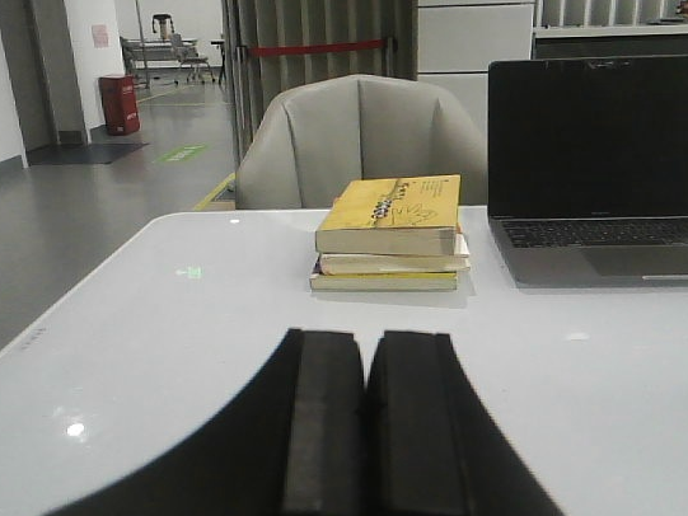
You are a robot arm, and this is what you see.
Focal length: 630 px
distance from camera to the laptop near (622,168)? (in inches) 31.0 in
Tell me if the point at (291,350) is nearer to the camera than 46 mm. no
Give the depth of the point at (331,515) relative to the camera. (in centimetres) 7.2 cm
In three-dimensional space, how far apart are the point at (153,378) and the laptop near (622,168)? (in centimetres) 61.4 cm
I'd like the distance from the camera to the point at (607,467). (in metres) 0.389 m
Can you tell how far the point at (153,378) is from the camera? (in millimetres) 516 mm
